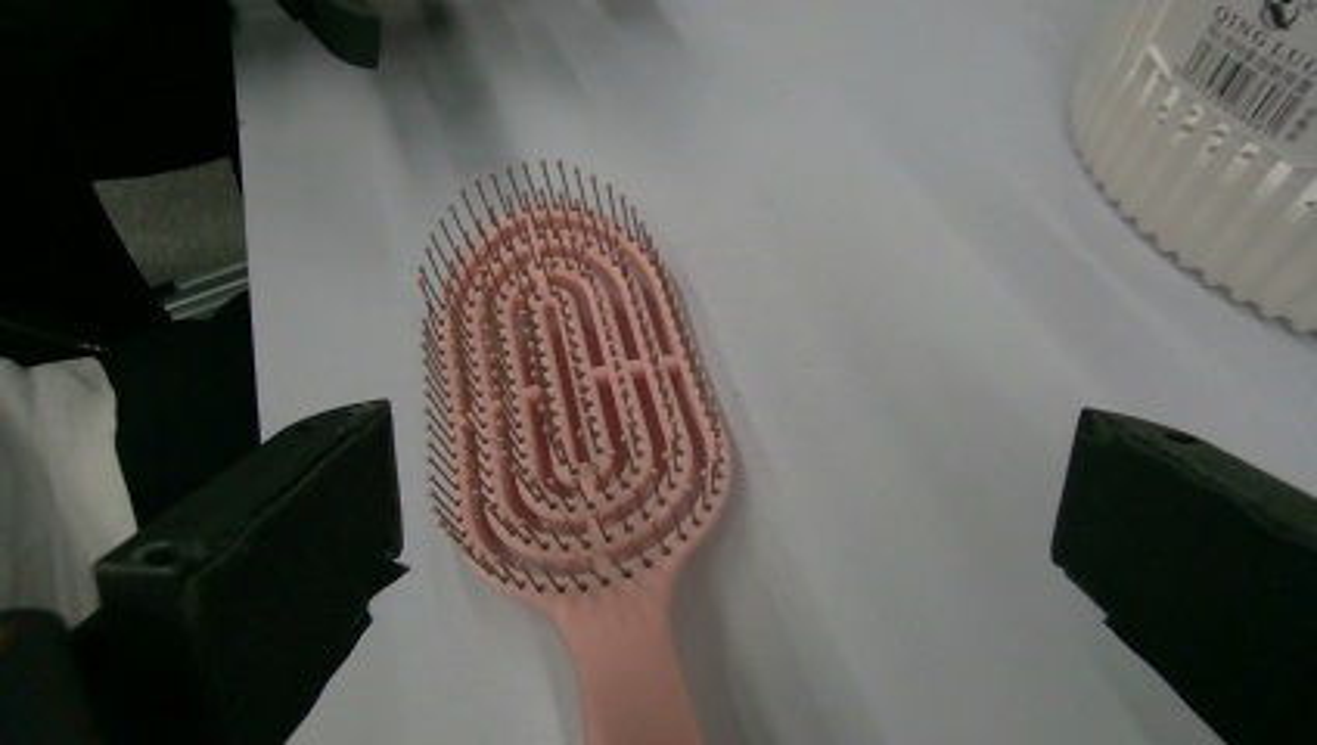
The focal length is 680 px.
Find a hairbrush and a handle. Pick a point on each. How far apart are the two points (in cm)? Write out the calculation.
Hairbrush: pixel (579, 451), depth ~ 16.7 cm
Handle: pixel (638, 712), depth ~ 12.7 cm
Gap in the image plane ~ 4.7 cm
Depth gap = 16.7 - 12.7 = 4.0 cm
Total distance = sqrt(gap in the image plane**2 + depth gap**2) = sqrt(4.7**2 + 4.0**2) = 6.2 cm
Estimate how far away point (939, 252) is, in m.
0.20
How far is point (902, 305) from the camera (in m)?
0.20
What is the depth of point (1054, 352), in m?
0.18
